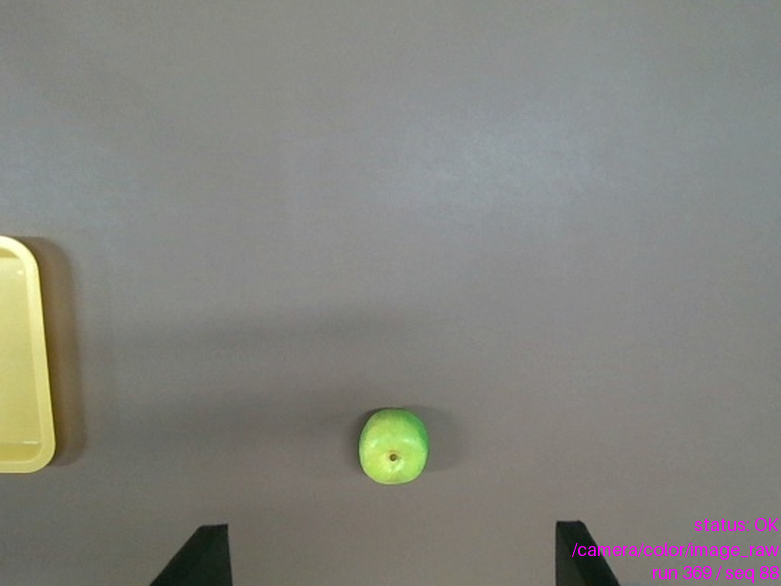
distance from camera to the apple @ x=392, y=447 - 0.592 m
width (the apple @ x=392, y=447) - 0.076 m
